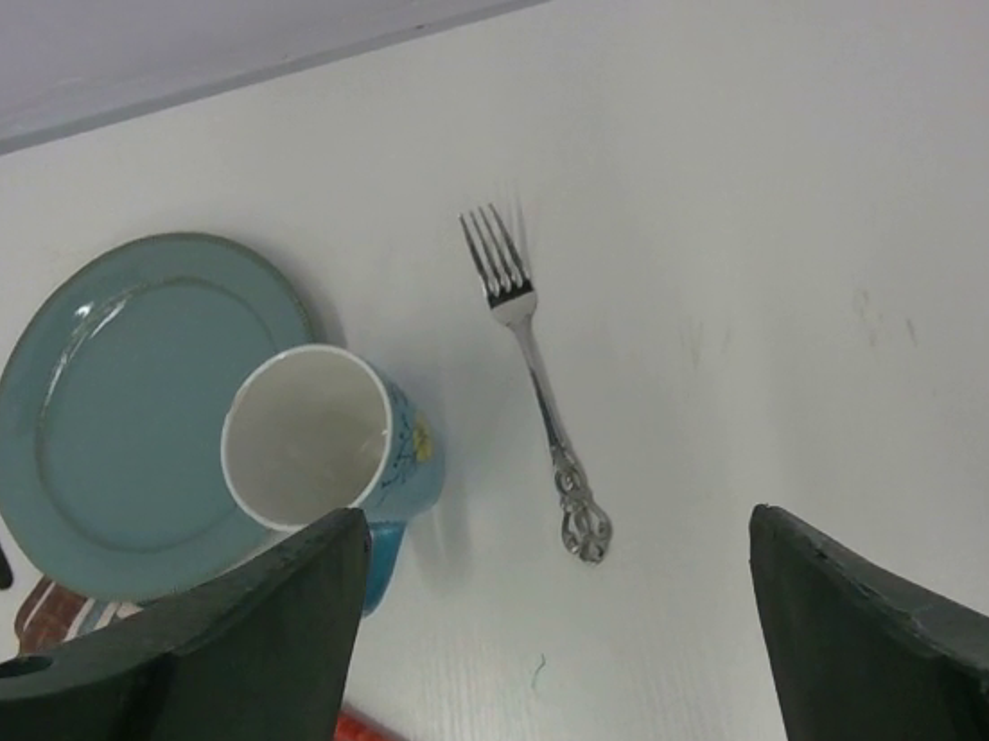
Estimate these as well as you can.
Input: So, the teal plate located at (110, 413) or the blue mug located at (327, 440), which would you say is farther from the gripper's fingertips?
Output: the teal plate
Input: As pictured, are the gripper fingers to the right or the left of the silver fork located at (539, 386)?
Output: right
